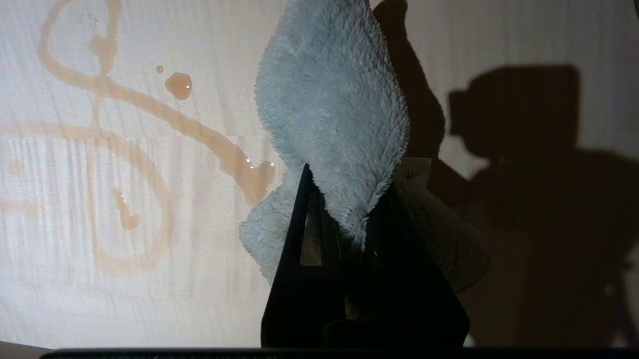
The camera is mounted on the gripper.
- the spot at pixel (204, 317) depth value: 26 cm.
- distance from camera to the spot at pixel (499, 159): 19 cm.
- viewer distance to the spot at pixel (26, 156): 27 cm.
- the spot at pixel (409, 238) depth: 9 cm.
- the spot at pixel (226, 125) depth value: 23 cm.
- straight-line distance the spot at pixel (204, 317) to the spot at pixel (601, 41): 32 cm.
